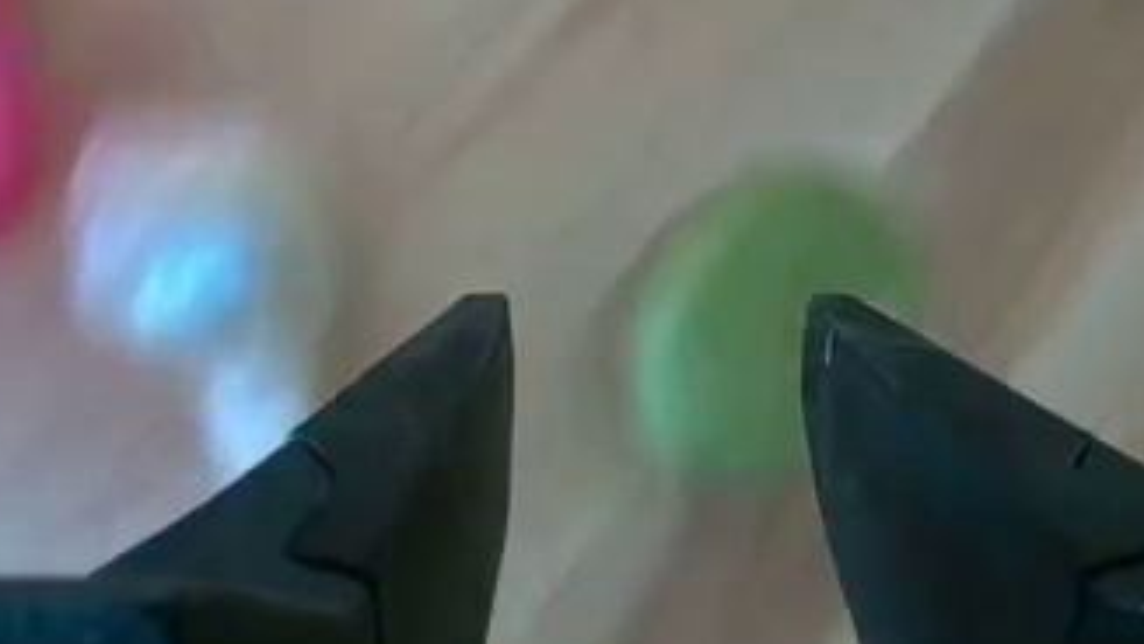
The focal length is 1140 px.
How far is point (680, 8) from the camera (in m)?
0.234
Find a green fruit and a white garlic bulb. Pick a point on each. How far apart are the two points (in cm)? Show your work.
Green fruit: pixel (753, 327), depth ~ 17.8 cm
White garlic bulb: pixel (190, 236), depth ~ 20.9 cm
Difference across the image ~ 10.0 cm
Depth difference = 20.9 - 17.8 = 3.1 cm
Straight-line distance = sqrt(difference across the image**2 + depth difference**2) = sqrt(10.0**2 + 3.1**2) = 10.5 cm
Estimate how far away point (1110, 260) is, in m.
0.229
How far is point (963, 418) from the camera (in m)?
0.078
